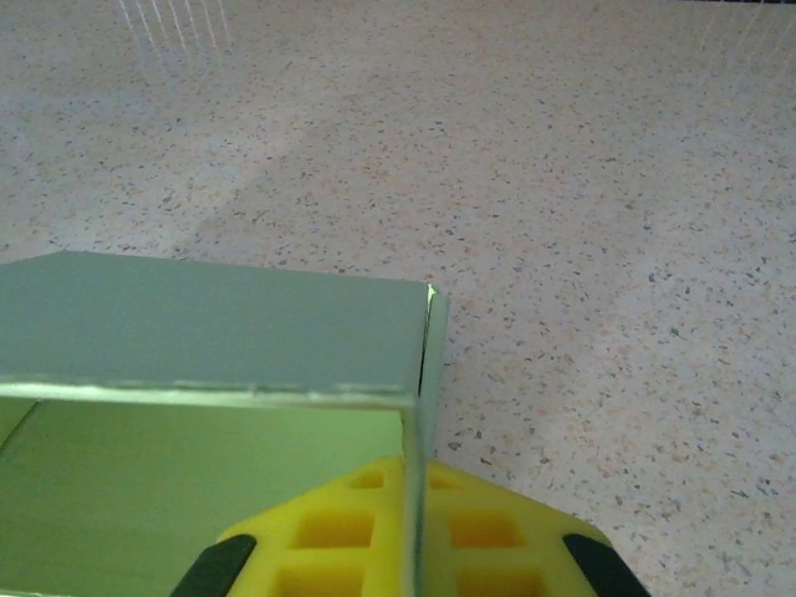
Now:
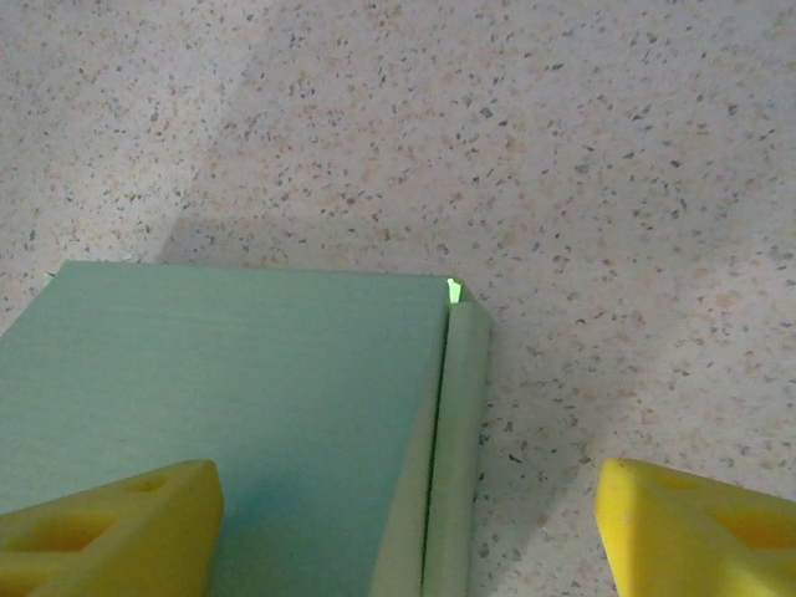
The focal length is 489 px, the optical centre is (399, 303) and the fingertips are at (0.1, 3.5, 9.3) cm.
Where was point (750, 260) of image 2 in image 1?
[633, 328]
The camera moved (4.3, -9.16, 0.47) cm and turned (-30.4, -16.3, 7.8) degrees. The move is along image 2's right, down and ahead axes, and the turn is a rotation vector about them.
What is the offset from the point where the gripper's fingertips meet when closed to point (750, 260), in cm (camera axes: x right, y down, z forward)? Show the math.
Match in image 1: (633, 328)
Lens distortion: small
With the camera's turn undone = (633, 328) rotated by (30.4, 16.3, -7.8) degrees = (883, -43)
Shift in y = -43 - 260 = -303 px
Pixels from centre = -43 - 303 = -346 px
Depth = (focal length * move down - pixels from centre * move ahead) / shift = (489 * (-9.16) - (-346) * 0.47) / (-303) = (-4479.24 - (-162.62)) / (-303) = -4316.62 / (-303) = 14.2 cm
Right of the camera = (x - centre x) * depth / focal length = (750 - 399) * 14.2 / 489 = 10.2 cm
Down from the camera = (y - centre y) * depth / focal length = (260 - 303) * 14.2 / 489 = -1.2 cm
From the fingertips = (right, down, depth) - fingertips = (10.2, -1.2, 14.2) - (0.1, 3.5, 9.3) = (10.1, -4.7, 4.9) cm
Between the fingers? no
